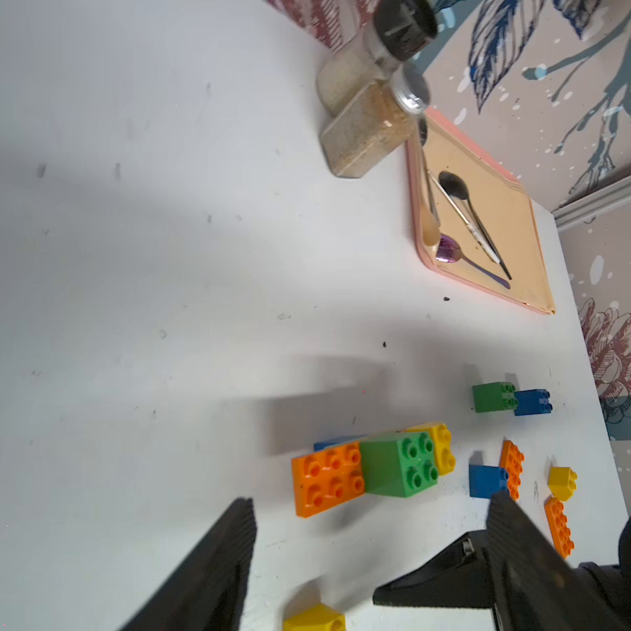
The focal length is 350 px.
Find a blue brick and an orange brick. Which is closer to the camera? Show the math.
Blue brick: pixel (487, 478), depth ≈ 39.7 cm
Orange brick: pixel (329, 480), depth ≈ 22.2 cm
Compare the depths: 22.2 < 39.7
Closer to the camera: orange brick
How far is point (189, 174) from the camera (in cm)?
27.7
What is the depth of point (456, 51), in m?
0.52
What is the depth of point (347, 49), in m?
0.38
